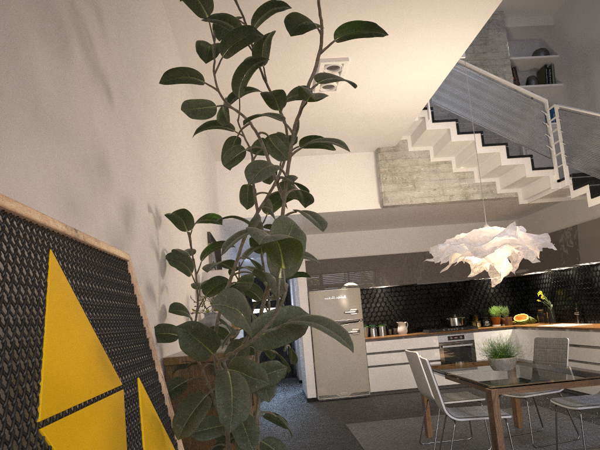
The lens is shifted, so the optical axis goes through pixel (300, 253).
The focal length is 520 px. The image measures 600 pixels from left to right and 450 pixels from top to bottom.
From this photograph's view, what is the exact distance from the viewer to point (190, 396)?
1.72 meters

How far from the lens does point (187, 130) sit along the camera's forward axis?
4.42m

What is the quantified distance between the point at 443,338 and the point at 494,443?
4783 millimetres

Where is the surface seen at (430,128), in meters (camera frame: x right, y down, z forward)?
(1.60, -1.54, 6.35)

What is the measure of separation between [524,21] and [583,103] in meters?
1.58

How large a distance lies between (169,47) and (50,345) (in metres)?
3.23

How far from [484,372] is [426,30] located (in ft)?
9.55

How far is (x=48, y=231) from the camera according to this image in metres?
1.21

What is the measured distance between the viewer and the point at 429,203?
23.4 feet

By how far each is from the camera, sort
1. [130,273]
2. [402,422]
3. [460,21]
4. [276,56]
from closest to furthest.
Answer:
[130,273] → [460,21] → [276,56] → [402,422]

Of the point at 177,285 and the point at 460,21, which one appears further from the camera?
the point at 460,21

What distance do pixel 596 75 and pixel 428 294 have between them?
4.11 metres

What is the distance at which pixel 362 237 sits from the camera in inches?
358

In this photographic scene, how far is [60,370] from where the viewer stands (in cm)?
103

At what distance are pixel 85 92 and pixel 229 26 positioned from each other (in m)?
0.90

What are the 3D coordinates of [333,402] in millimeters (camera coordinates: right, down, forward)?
(502, 2256, 7871)

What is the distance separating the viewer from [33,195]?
4.25 feet

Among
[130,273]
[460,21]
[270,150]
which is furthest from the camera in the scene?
[460,21]

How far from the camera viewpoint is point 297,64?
4.62 meters

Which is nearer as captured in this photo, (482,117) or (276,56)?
(276,56)

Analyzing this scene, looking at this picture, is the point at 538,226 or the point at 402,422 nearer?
the point at 402,422

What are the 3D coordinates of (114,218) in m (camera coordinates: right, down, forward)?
(-0.72, -0.13, 2.00)

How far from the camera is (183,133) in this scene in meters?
4.11
